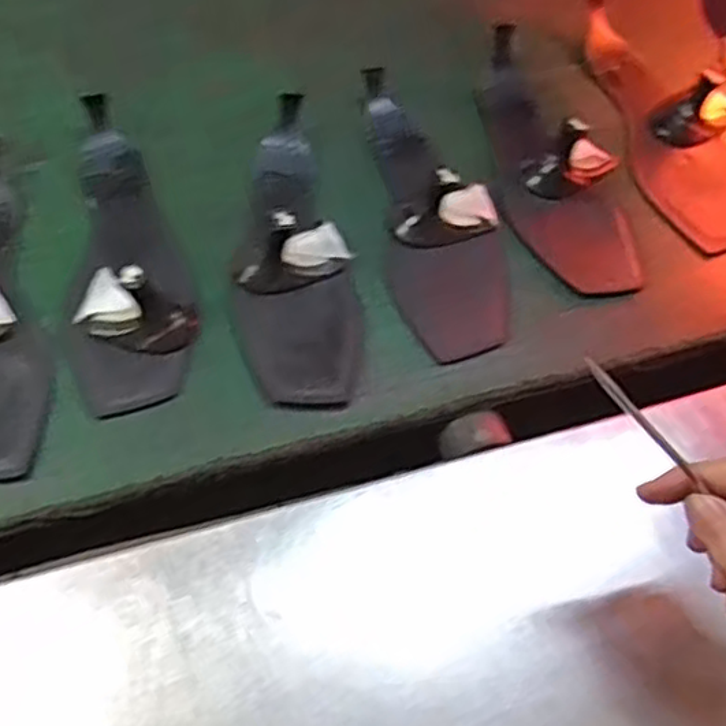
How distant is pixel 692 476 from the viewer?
0.358m

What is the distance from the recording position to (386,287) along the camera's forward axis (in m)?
0.547

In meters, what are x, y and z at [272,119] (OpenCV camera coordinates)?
(-0.067, -0.181, 0.612)

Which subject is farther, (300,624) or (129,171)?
(129,171)

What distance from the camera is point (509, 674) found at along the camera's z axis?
0.419 m

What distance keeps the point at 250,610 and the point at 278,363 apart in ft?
0.511

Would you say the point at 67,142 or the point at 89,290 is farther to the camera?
the point at 67,142

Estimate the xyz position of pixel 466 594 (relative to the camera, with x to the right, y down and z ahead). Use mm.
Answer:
(55, 122, 436)

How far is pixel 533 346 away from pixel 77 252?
30.7 centimetres

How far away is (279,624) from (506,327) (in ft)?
0.782

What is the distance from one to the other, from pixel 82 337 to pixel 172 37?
0.289 meters

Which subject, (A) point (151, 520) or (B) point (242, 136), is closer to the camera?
(A) point (151, 520)

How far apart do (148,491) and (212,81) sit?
0.337 meters

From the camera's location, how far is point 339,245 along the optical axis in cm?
55.9

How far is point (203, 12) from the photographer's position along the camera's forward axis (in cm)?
67.9

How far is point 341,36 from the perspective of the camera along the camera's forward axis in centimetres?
64.6

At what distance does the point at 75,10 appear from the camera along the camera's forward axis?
674 mm

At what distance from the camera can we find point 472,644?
1.386ft

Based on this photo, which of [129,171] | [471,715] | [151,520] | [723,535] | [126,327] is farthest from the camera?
[129,171]

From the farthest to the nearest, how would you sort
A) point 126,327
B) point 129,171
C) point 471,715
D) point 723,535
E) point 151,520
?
point 129,171 > point 126,327 > point 151,520 > point 471,715 > point 723,535

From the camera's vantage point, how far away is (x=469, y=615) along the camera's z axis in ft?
1.405

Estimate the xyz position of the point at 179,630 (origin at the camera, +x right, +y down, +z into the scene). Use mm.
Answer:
(-92, 135, 418)

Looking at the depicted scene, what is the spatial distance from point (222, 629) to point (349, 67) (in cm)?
42.4
